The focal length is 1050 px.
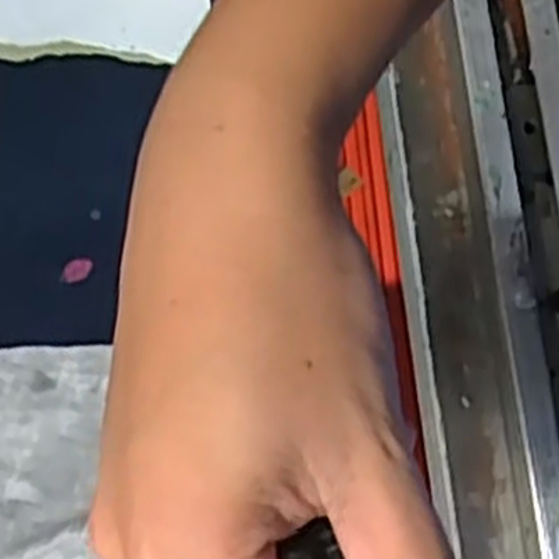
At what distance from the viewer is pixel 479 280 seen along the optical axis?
51.9cm

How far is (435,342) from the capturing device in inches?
20.14

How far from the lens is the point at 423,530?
0.21 metres

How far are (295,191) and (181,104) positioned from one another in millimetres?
34

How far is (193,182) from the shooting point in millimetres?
219

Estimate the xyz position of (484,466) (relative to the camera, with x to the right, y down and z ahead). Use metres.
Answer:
(0.096, 0.088, 0.503)

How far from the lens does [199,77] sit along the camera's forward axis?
0.738ft

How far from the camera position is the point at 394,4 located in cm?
23.5

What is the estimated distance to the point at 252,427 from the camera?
0.673 ft

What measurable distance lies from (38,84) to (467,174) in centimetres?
22.0

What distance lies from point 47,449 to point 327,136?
0.31m

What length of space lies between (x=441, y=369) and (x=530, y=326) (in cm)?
4.9

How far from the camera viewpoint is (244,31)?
22.3cm

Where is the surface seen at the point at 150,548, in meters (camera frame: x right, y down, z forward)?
(-0.025, 0.052, 0.207)

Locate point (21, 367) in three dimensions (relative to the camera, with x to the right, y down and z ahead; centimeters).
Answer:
(-12.2, 4.2, 49.6)

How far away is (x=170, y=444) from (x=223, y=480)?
0.01m

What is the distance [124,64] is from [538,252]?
225mm

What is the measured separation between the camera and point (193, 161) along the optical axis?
220 millimetres
